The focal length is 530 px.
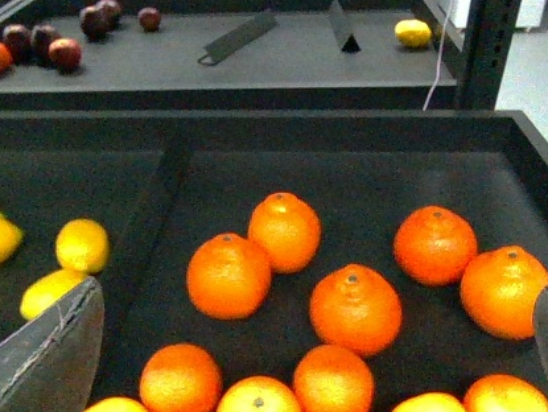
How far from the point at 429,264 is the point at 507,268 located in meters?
0.093

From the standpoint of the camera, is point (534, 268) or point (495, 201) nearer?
point (534, 268)

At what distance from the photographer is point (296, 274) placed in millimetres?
695

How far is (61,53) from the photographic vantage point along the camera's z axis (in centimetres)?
127.7

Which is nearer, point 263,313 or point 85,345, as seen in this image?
point 85,345

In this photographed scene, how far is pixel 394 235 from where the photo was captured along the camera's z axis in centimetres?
75.2

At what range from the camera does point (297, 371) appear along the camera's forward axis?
1.675 feet

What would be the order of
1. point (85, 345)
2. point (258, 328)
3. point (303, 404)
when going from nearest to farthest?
point (85, 345)
point (303, 404)
point (258, 328)

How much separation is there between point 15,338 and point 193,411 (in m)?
0.440

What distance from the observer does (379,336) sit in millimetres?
538

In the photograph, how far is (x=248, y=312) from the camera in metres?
0.601

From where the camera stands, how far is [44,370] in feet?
0.258

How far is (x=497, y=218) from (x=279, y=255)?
1.135 feet

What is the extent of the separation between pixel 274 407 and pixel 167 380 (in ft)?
0.343

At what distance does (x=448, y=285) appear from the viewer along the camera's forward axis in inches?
25.79

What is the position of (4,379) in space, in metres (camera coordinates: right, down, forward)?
(-0.037, 0.024, 0.072)

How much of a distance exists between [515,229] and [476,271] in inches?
8.27

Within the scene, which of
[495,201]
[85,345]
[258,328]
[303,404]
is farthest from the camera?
[495,201]

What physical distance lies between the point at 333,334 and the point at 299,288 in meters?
0.133

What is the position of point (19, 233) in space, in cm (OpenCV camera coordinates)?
(-36.1, 3.8, 74.5)

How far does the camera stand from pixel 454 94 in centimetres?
95.7

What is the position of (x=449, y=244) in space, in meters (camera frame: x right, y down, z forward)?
(0.206, 0.045, 0.619)
